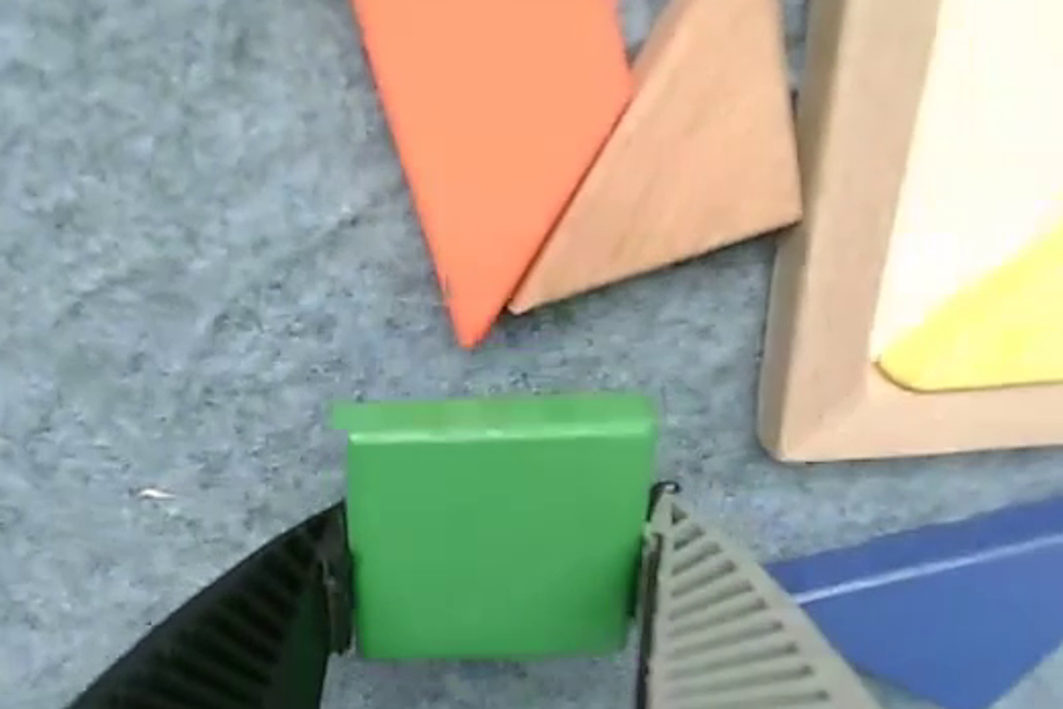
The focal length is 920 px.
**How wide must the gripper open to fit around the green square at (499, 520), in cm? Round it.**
4 cm

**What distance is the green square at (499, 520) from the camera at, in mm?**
118 mm

